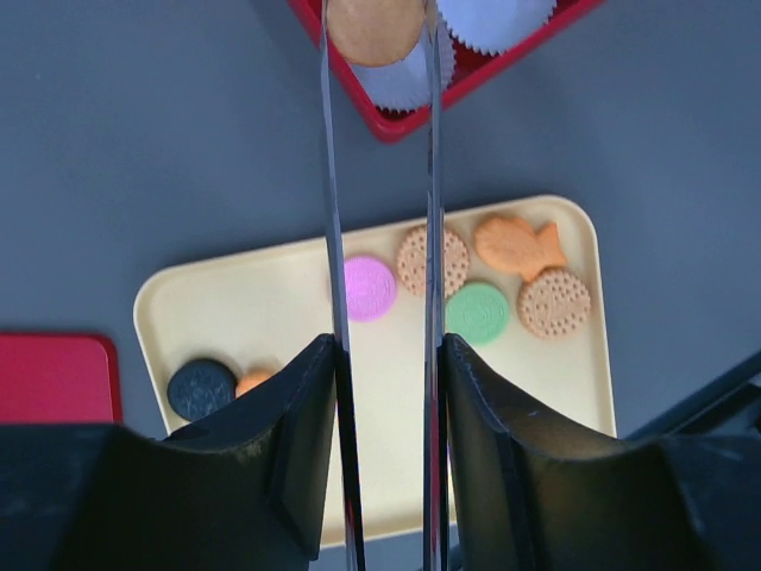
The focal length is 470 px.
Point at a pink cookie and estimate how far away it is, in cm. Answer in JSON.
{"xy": [371, 284], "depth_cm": 31.2}
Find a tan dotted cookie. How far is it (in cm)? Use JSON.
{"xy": [555, 302], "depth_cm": 30.9}
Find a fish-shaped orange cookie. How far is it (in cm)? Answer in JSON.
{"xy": [508, 244], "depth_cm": 29.5}
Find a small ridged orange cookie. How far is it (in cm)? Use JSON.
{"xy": [373, 32], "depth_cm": 14.6}
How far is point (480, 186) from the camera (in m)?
0.31
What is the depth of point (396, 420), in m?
0.34
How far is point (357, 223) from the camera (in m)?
0.31
